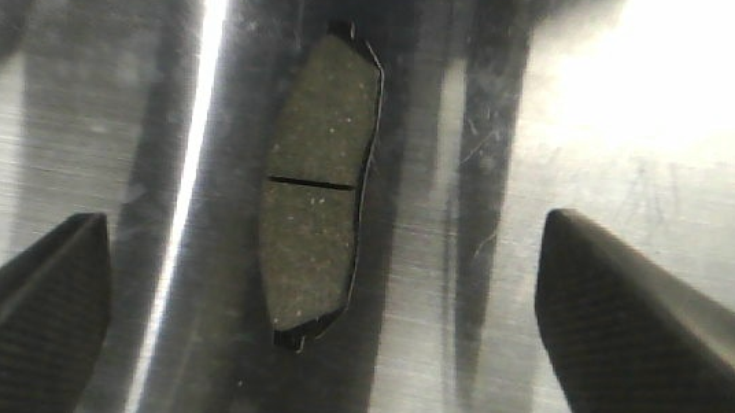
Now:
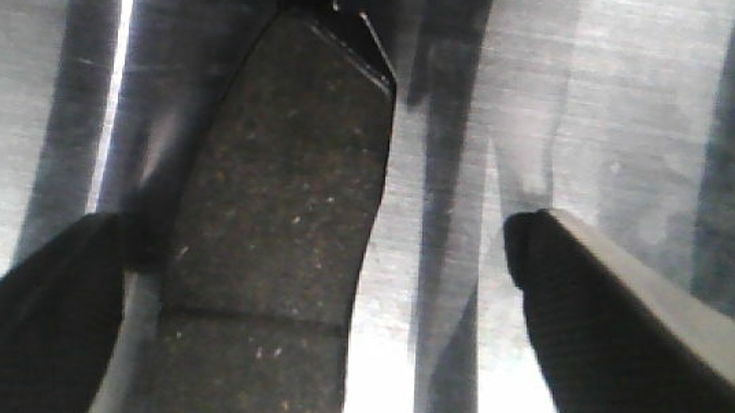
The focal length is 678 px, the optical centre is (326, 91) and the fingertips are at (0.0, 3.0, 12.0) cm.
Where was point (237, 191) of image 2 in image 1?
[304, 116]
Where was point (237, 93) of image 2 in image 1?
[304, 70]
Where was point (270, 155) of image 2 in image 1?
[320, 98]
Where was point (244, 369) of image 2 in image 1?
[304, 210]
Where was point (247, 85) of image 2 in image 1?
[309, 66]
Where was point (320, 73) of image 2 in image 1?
[343, 59]
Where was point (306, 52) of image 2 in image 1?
[337, 49]
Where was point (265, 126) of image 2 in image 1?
[317, 84]
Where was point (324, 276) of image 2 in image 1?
[346, 159]
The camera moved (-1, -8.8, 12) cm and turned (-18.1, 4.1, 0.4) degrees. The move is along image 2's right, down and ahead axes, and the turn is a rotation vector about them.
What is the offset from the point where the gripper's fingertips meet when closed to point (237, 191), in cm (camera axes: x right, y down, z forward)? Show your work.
Same point in image 1: (304, 116)
Lens distortion: small
With the camera's turn undone = (304, 116) rotated by (18.1, -4.1, -0.4) degrees = (252, -103)
Parallax in y = -103 - 191 = -294 px
Pixels from centre = -103 - 91 = -194 px
Depth = (focal length * move down - pixels from centre * move ahead) / parallax = (678 * (-8.8) - (-194) * 12) / (-294) = (-5966.4 - (-2328)) / (-294) = -3638.4 / (-294) = 12.4 cm
Right of the camera = (x - centre x) * depth / focal length = (237 - 326) * 12.4 / 678 = -1.6 cm
Down from the camera = (y - centre y) * depth / focal length = (191 - 91) * 12.4 / 678 = 1.8 cm
Offset = (right, down, depth) - fingertips = (-1.6, 1.8, 12.4) - (0.0, 3.0, 12.0) = (-1.6, -1.2, 0.4) cm
Between the fingers? maybe
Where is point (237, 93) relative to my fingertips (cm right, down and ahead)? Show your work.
Same point in image 1: (304, 70)
Lens distortion: small
With the camera's turn undone = (304, 70) rotated by (18.1, -4.1, -0.4) degrees = (251, -155)
Parallax in y = -155 - 93 = -248 px
Pixels from centre = -155 - 91 = -246 px
Depth = (focal length * move down - pixels from centre * move ahead) / parallax = (678 * (-8.8) - (-246) * 12) / (-248) = (-5966.4 - (-2952)) / (-248) = -3014.4 / (-248) = 12.2 cm
Right of the camera = (x - centre x) * depth / focal length = (237 - 326) * 12.2 / 678 = -1.6 cm
Down from the camera = (y - centre y) * depth / focal length = (93 - 91) * 12.2 / 678 = 0.0 cm
Offset = (right, down, depth) - fingertips = (-1.6, 0.0, 12.2) - (0.0, 3.0, 12.0) = (-1.6, -3.0, 0.2) cm
Between the fingers? no
